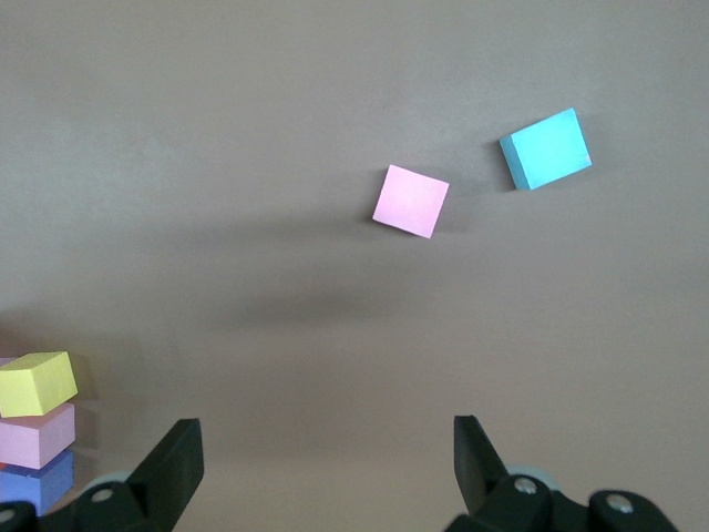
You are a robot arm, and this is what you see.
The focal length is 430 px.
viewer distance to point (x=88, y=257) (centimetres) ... 55.1
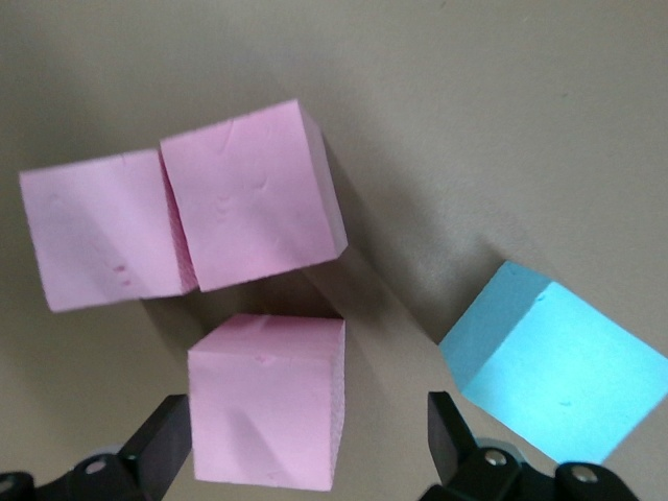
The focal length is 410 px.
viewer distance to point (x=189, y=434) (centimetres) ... 14.8
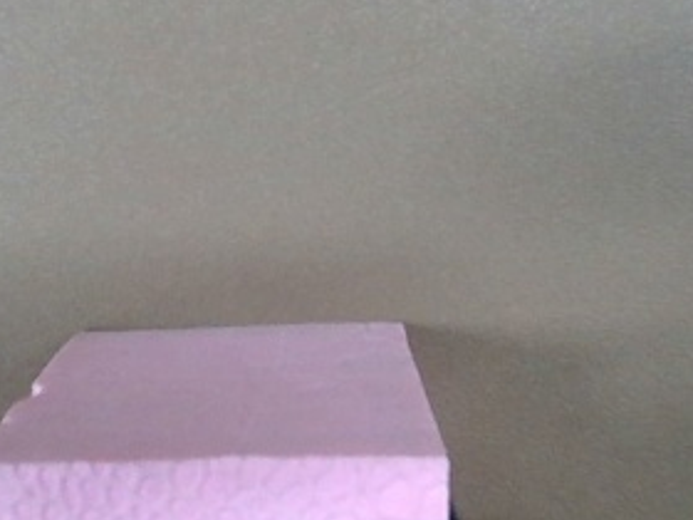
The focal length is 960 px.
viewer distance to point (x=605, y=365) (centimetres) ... 17.8
